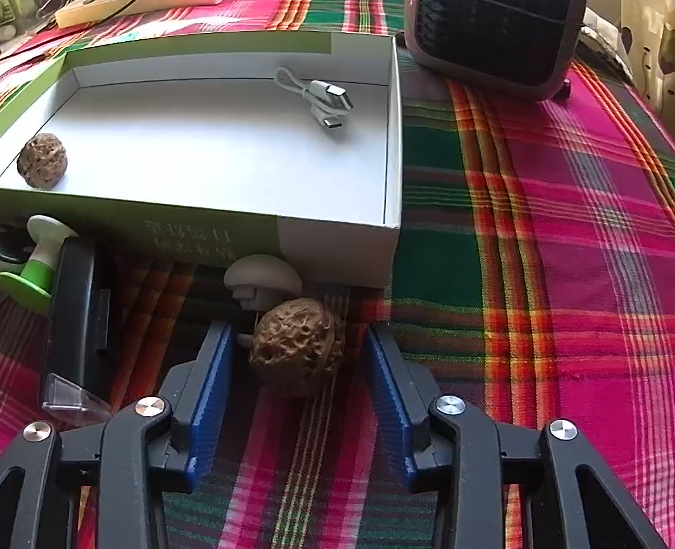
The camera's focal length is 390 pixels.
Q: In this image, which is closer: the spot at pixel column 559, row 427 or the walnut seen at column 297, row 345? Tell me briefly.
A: The spot at pixel column 559, row 427 is nearer.
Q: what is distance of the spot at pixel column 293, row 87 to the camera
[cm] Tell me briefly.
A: Estimated at 21.0 cm.
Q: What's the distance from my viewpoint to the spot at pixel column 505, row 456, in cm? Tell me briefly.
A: Depth: 7.1 cm.
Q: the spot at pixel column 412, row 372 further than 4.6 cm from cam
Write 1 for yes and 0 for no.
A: 1
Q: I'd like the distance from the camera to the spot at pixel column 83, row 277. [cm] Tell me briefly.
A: About 11.3 cm from the camera.
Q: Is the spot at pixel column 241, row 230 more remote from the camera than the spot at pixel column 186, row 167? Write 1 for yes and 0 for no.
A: 0
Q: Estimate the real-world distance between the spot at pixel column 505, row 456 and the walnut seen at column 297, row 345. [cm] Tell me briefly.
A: Roughly 6.2 cm.
